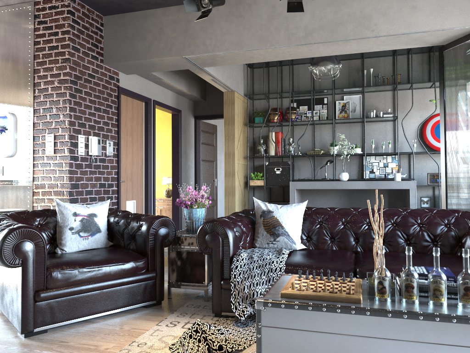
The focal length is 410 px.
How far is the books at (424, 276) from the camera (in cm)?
233.1
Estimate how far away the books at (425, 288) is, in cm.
232.9
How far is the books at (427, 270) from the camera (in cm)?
233.2
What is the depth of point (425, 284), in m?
2.306
